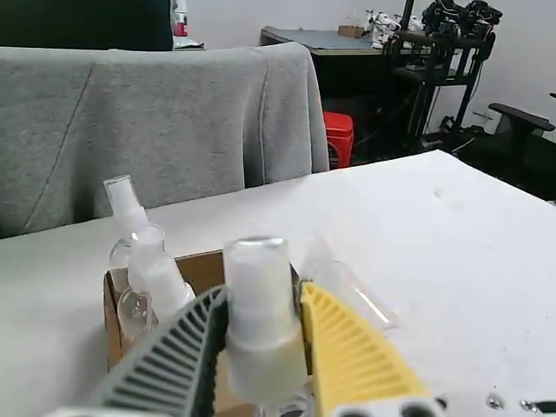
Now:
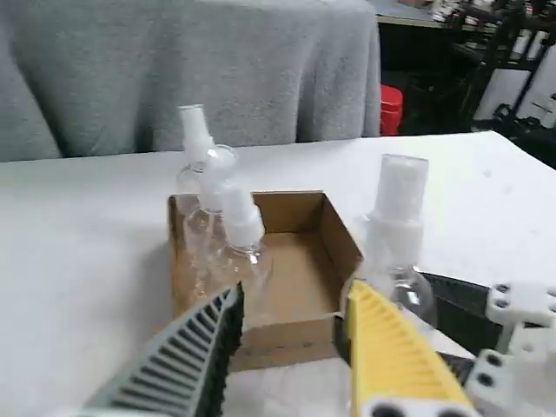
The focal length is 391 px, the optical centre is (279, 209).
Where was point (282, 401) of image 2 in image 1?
out of view
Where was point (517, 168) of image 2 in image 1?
[466, 188]
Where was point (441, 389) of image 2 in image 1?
on the gripper
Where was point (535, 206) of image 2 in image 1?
[488, 224]
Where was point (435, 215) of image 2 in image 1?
[394, 247]
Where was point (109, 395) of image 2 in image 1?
on the gripper
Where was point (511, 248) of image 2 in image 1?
[471, 272]
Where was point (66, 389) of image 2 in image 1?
out of view
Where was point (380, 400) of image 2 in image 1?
on the gripper
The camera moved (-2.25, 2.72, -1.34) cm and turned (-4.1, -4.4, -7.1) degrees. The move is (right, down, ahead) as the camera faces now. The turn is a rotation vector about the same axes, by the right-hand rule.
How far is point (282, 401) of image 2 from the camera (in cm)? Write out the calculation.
In image 1: out of view, so can't triangulate
Depth by eye ≈ 30.0 cm
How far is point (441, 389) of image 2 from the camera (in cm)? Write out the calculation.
In image 1: it moves with the camera, so can't triangulate
Depth by eye ≈ 8.0 cm
